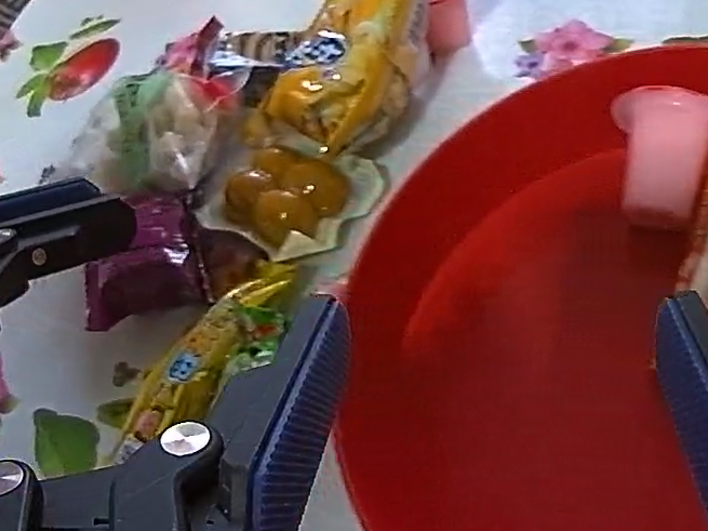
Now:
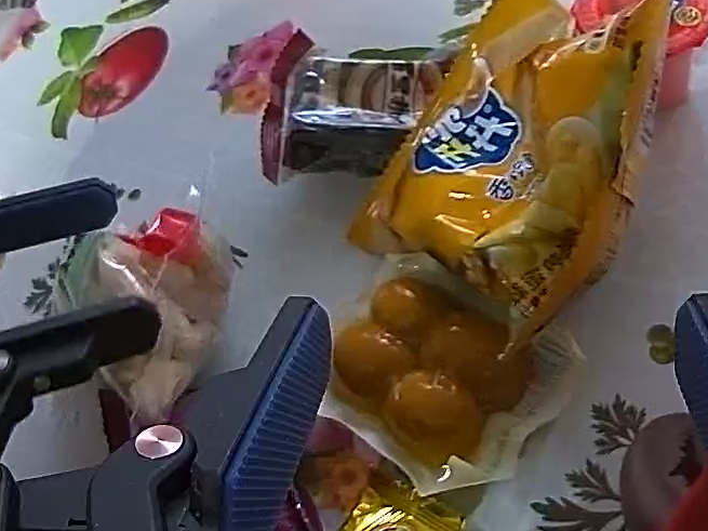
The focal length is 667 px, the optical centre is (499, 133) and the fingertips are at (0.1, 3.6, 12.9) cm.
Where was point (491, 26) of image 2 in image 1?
out of view
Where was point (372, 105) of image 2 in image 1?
[262, 57]
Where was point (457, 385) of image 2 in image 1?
[300, 196]
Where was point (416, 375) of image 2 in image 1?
[275, 190]
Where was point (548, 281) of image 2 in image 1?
[349, 115]
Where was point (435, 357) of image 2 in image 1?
[288, 183]
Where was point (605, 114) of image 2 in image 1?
[384, 18]
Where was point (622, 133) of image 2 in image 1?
[394, 28]
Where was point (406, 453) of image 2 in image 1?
[266, 239]
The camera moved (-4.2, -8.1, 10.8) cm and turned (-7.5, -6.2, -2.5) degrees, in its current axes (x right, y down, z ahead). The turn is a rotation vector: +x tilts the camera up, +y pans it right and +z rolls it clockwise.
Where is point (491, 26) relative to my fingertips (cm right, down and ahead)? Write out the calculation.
Same point in image 1: out of view, so can't triangulate
Depth by eye ~ 21.3 cm
Right of the camera = (x - centre x) * depth / focal length = (491 - 499) * 21.3 / 667 = -0.3 cm
Down from the camera = (y - centre y) * depth / focal length = (26 - 133) * 21.3 / 667 = -3.4 cm
From the fingertips = (right, down, depth) - fingertips = (-0.3, -3.4, 21.3) - (0.1, 3.6, 12.9) = (-0.4, -7.0, 8.4) cm
Would the fingertips close on that exact spot? no
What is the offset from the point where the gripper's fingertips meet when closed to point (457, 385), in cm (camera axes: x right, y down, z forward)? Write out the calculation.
Same point in image 1: (300, 196)
Lens distortion: small
Corrected for the turn = (300, 196) rotated by (7.5, 6.2, 2.5) degrees = (376, 101)
Parallax in y = 101 - 385 = -284 px
Pixels from centre = 101 - 133 = -32 px
Depth = (focal length * move down - pixels from centre * move ahead) / parallax = (667 * (-8.1) - (-32) * 10.8) / (-284) = (-5402.7 - (-345.6)) / (-284) = -5057.1 / (-284) = 17.8 cm
Right of the camera ~ -1.2 cm
Down from the camera ~ 7.1 cm
From the fingertips = (right, down, depth) - fingertips = (-1.2, 7.1, 17.8) - (0.1, 3.6, 12.9) = (-1.3, 3.5, 4.9) cm
Would the fingertips close on that exact spot? no
